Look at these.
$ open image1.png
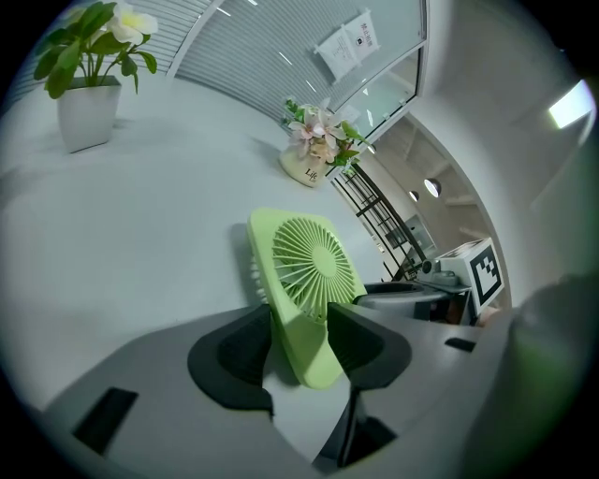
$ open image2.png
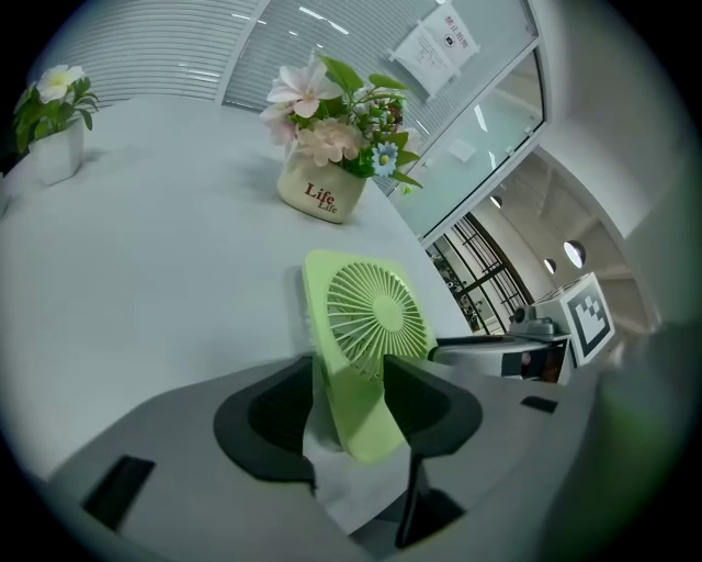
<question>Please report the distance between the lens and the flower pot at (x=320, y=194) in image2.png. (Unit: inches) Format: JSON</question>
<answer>{"result_in": 7.8}</answer>
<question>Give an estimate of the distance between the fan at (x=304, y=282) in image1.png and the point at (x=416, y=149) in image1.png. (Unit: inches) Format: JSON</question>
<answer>{"result_in": 214.4}</answer>
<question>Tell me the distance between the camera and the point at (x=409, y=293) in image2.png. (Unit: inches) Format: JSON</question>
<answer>{"result_in": 5.9}</answer>
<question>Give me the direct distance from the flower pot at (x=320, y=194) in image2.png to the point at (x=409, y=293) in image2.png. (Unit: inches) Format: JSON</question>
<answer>{"result_in": 6.3}</answer>
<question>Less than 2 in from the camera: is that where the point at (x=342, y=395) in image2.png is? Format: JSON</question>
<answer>{"result": false}</answer>
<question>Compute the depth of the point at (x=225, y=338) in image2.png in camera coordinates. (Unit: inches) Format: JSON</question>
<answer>{"result_in": 3.8}</answer>
